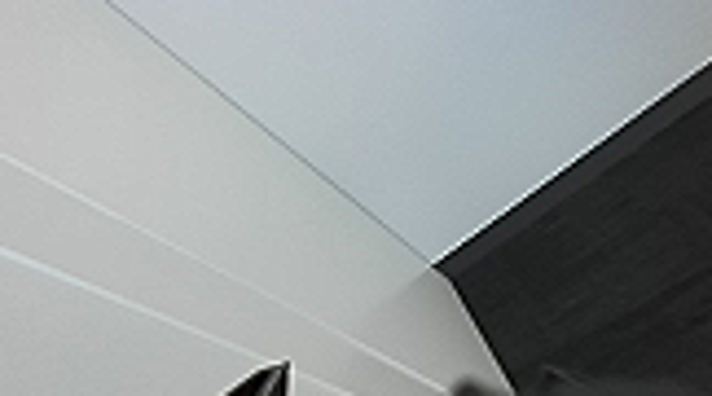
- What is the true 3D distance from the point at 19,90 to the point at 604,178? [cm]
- ~128.4 cm
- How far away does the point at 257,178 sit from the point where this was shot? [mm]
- ~627 mm
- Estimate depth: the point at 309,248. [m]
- ~0.598 m
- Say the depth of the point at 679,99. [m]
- ~1.048 m
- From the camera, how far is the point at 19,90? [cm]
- ~34.7 cm
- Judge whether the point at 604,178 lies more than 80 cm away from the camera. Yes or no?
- yes
